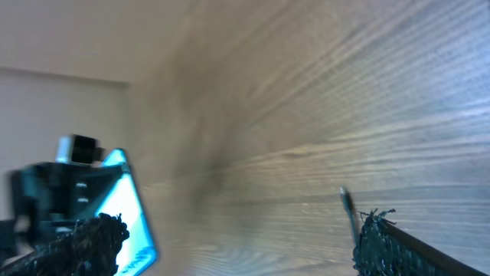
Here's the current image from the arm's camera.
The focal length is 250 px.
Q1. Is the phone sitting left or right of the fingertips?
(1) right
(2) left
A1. 2

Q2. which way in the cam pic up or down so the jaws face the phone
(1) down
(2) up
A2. 1

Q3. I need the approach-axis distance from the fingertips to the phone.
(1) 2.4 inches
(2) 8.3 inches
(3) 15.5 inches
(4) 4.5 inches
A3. 4

